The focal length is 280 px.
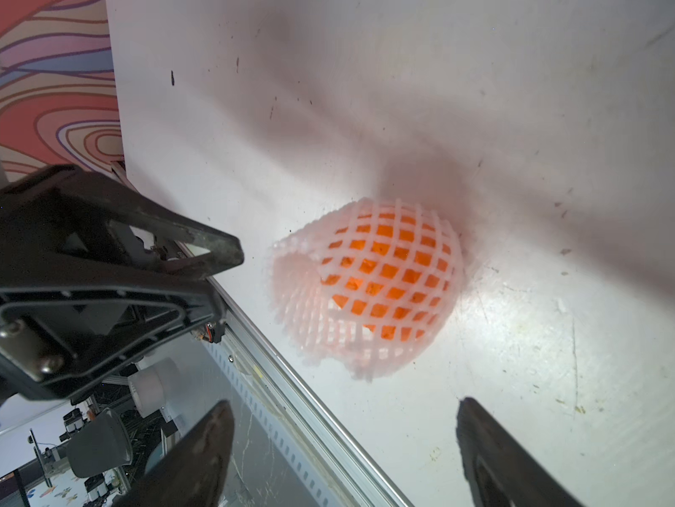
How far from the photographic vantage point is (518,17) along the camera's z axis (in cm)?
11.8

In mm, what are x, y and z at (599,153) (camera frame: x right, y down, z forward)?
(107, -38, 111)

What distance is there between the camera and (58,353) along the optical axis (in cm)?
12.8

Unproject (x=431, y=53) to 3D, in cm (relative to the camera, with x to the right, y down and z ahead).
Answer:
(4.9, -9.6, 14.4)

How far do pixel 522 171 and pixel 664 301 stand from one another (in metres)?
0.07

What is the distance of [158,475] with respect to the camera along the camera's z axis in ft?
0.22

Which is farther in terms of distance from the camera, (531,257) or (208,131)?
(208,131)

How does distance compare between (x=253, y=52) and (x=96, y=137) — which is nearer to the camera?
(x=253, y=52)

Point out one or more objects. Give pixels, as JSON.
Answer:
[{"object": "sleeve", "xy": [290, 280]}]

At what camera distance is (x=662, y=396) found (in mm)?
114

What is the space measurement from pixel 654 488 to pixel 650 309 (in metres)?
0.08

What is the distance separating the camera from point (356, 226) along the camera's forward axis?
0.13m

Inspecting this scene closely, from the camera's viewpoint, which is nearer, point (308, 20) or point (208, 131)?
point (308, 20)

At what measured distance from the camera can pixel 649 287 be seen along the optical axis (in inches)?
4.32

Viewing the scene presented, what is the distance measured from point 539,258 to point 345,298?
96 millimetres

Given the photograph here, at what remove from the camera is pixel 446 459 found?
195 millimetres

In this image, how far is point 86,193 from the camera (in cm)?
13.7

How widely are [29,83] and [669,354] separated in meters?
0.74
